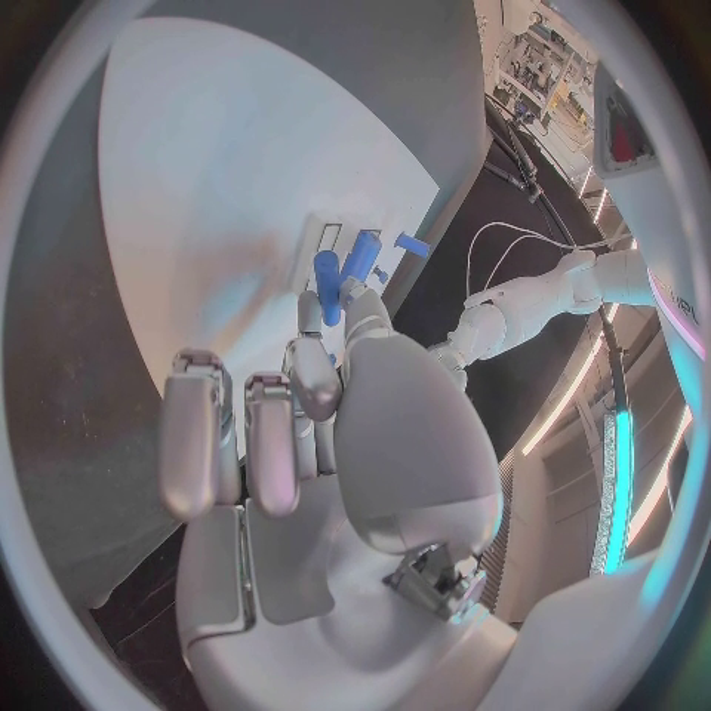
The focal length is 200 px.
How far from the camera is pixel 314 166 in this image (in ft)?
0.310

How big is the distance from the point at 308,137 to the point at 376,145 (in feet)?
0.216

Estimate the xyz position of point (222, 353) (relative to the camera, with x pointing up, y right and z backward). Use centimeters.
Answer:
(0.1, -9.2, -13.1)

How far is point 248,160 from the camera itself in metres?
0.066

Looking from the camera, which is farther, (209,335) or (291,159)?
(209,335)

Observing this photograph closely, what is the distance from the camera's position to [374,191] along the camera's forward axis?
15.3 cm

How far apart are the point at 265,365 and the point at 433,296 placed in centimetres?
62.6

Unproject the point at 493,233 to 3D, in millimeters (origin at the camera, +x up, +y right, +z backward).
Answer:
(309, 461, -495)

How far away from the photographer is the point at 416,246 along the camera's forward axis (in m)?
0.238

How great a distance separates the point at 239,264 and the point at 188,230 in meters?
0.035

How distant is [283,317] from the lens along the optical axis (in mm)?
170

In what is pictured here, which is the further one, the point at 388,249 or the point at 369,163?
the point at 388,249

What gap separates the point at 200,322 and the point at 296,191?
0.267ft

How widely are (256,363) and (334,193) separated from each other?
0.134 metres

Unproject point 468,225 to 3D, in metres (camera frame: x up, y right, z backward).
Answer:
(0.331, 0.385, -0.527)

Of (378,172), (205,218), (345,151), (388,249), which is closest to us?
(205,218)

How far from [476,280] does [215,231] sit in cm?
70.2

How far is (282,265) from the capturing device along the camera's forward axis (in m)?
0.128

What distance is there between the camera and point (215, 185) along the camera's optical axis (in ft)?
0.203

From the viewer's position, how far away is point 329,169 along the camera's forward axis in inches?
4.08

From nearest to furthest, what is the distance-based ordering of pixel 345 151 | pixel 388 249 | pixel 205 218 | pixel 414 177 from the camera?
1. pixel 205 218
2. pixel 345 151
3. pixel 414 177
4. pixel 388 249

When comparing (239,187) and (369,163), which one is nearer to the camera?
(239,187)

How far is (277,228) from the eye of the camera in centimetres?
10.4
